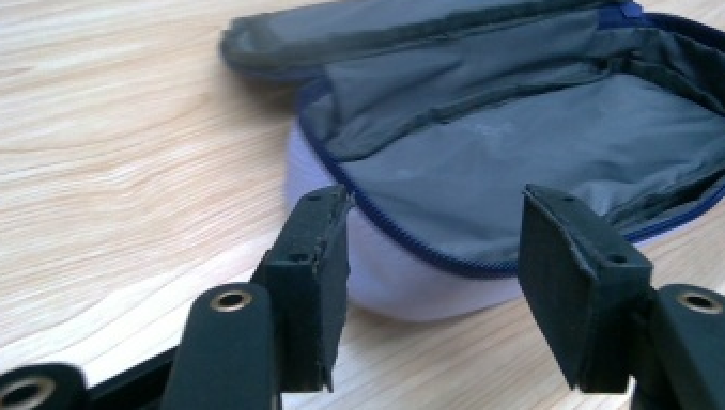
Operator: What's the range from the camera to the spot at pixel [84, 308]?
Robot: 16.5 cm, roughly.
Operator: What's the range from the camera to the spot at pixel [642, 142]?
Robot: 21.7 cm, roughly.
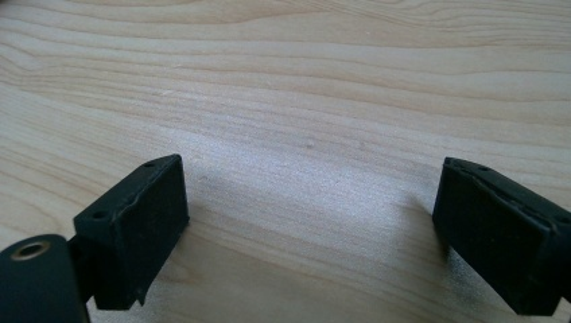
Operator: What's the range from the camera to the spot at pixel [469, 77]?
Robot: 12.7 cm, roughly.
Operator: What's the range from the camera to the spot at pixel [253, 133]?
Robot: 11.4 cm, roughly.
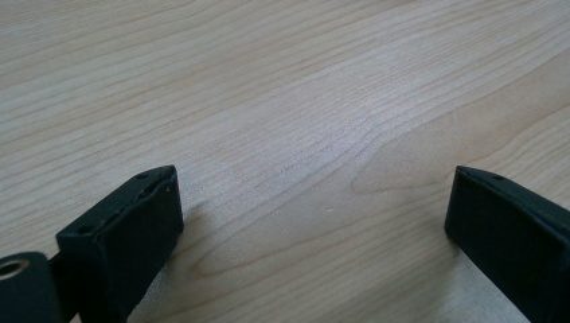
Operator: What's the range from the camera to the spot at pixel [234, 58]?
Robot: 13.6 cm, roughly.
Operator: What's the range from the camera to the spot at pixel [367, 76]?
Robot: 13.1 cm, roughly.
